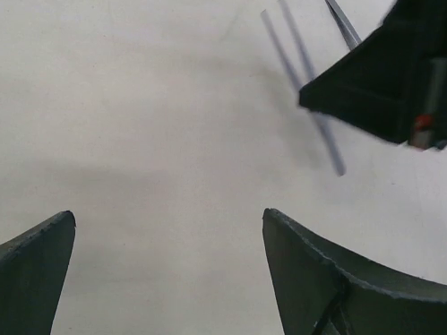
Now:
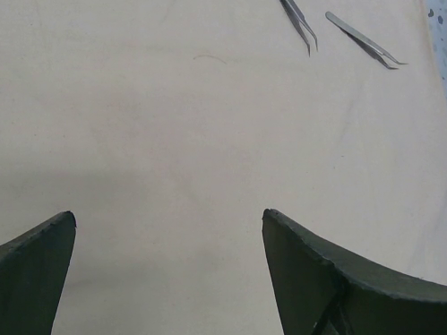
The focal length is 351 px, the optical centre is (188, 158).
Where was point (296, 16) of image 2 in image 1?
[352, 40]
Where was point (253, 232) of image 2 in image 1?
hidden
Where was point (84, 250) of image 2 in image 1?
[134, 248]
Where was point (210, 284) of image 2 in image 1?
[249, 296]
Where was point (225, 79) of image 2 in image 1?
[278, 97]
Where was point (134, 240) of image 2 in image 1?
[180, 244]
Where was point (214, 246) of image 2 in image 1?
[256, 260]
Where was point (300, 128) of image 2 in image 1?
[350, 151]
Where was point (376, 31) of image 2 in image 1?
hidden
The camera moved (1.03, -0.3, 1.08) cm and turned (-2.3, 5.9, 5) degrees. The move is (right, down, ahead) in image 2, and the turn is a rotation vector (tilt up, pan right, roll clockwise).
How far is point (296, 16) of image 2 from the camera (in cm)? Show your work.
In image 1: (352, 40)
Lens distortion: small
Without the rotation = (352, 40) rotated by (2.3, -5.9, -5) degrees = (301, 17)
Parallax in x = 301 − 296 = 5 px, too small to triangulate
Estimated depth ≈ 35.9 cm
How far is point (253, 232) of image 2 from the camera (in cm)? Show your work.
In image 1: hidden, so can't triangulate
Estimated depth ≈ 27.6 cm
